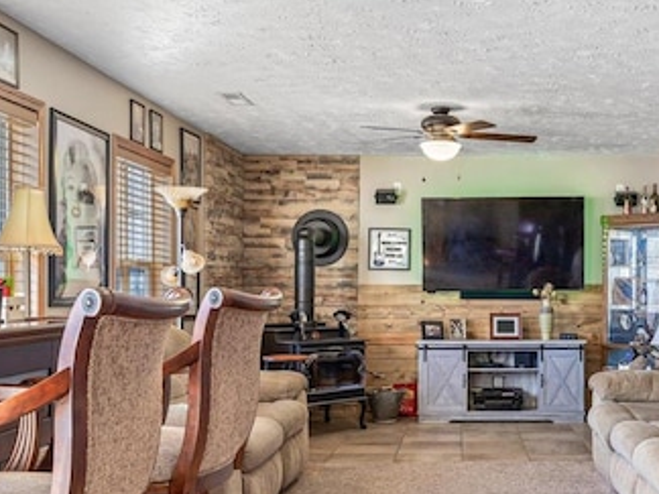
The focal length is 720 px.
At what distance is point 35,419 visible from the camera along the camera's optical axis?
201 centimetres

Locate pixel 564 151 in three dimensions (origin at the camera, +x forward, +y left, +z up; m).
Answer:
(6.73, -2.25, 0.92)

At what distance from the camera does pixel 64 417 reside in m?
1.30

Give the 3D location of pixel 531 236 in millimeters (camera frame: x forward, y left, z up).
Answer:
(6976, -2016, 107)

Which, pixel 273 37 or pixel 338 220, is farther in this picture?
pixel 338 220

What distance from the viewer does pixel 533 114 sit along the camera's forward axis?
5.41 m

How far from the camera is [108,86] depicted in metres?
4.90

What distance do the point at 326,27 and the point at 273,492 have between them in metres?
2.45

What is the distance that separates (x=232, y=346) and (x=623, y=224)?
559 cm

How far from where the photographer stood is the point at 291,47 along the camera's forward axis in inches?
165

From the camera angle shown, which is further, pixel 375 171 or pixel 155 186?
pixel 375 171

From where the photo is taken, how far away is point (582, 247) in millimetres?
6903

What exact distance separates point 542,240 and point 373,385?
2.22 m

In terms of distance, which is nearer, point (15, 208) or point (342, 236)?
point (15, 208)

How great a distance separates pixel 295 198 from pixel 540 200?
2443mm

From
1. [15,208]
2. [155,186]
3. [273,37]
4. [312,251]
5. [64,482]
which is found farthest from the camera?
[312,251]

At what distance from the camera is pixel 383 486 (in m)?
4.28

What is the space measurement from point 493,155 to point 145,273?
3504 mm

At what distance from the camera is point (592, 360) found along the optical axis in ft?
22.4

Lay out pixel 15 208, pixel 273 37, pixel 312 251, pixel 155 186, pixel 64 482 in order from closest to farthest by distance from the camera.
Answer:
pixel 64 482 < pixel 15 208 < pixel 273 37 < pixel 155 186 < pixel 312 251

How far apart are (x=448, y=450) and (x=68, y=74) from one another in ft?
11.6

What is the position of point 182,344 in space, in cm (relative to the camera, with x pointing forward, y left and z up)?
(416, 80, -55)

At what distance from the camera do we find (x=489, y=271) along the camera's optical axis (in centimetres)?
704
